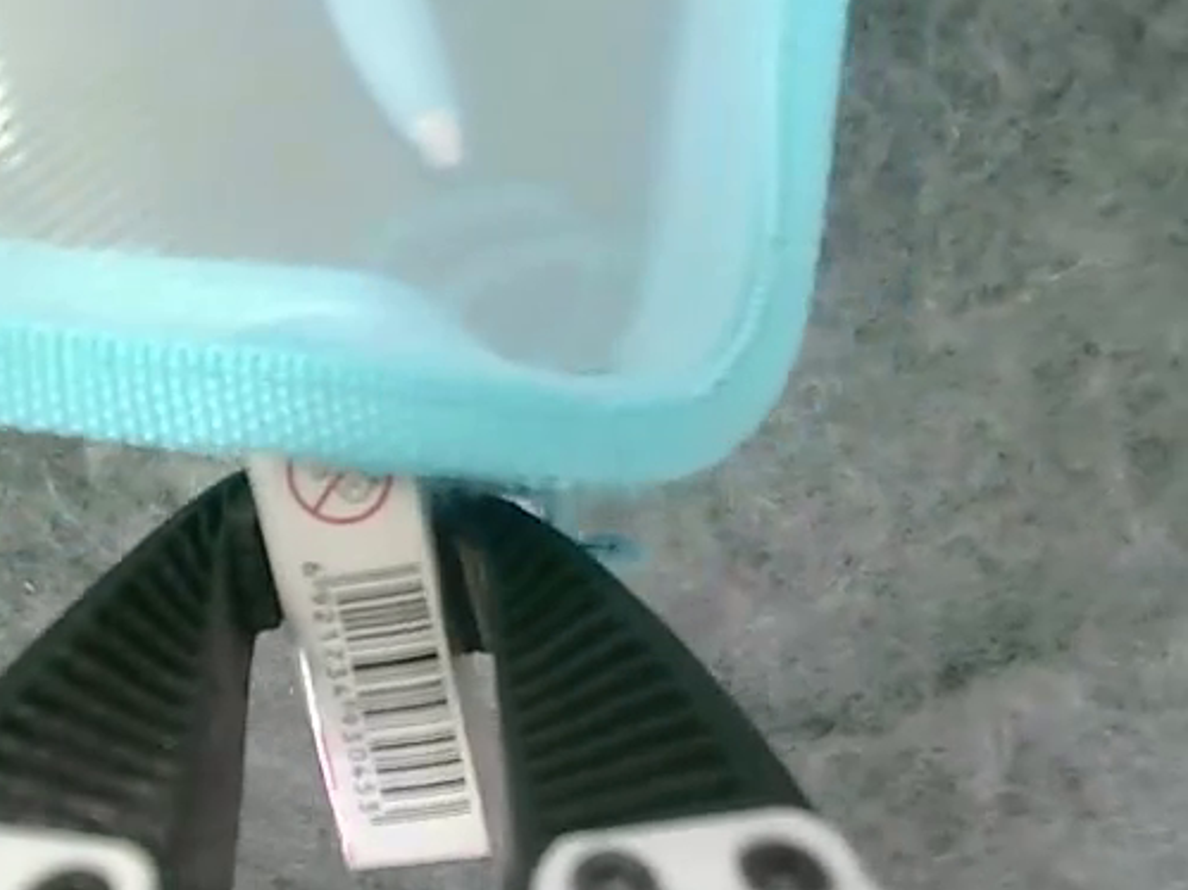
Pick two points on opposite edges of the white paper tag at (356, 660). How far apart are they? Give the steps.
Actual size ≈ 1.7 cm
Edges: (301, 674), (446, 639)
Size in pixels = √((446 - 301)² + (674 - 639)²) = 149 px
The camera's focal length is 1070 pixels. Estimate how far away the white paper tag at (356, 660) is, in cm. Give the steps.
Depth = focal length · actual size / size in pixels = 1070 · 1.7 / 149 = 12.2 cm
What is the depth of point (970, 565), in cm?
22.4
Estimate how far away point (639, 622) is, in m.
0.103
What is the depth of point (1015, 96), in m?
0.202
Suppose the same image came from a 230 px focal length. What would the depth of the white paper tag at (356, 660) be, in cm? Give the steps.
Depth = focal length · actual size / size in pixels = 230 · 1.7 / 149 = 2.6 cm
